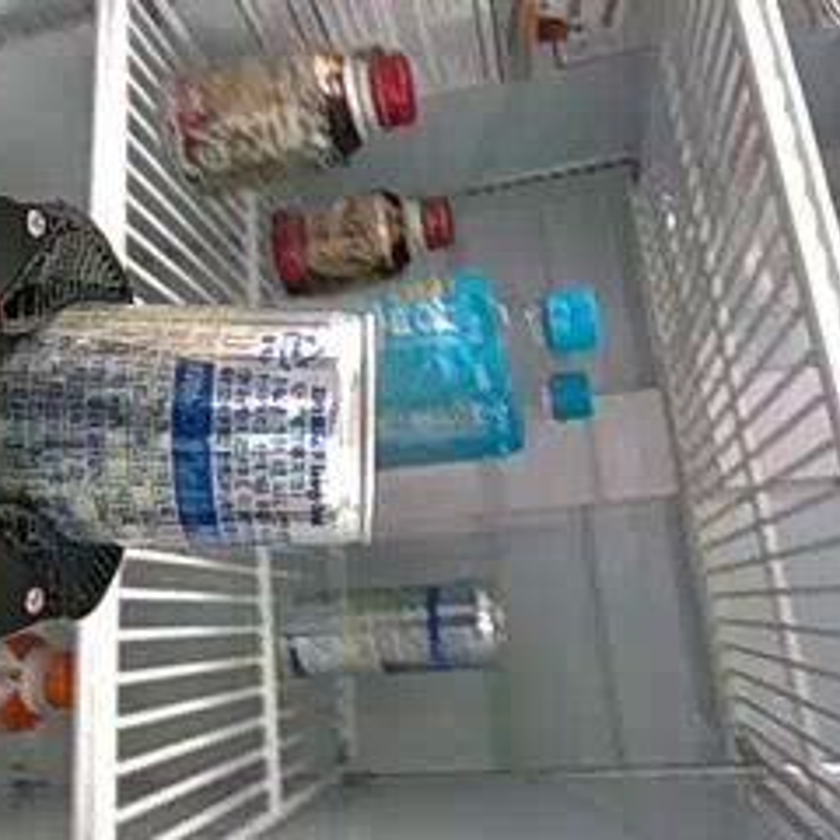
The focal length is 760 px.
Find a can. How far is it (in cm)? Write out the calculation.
Location: (159, 421)
Edges: (54, 320), (54, 523)
Span in pixels = 523 - 320 = 203 px
Physical span: about 4.1 cm
Distance = focal length * physical span / span in pixels = 760 * 4.1 / 203 = 15.3 cm
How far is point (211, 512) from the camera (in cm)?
15.2
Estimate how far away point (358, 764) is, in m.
0.585
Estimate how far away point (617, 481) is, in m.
0.582
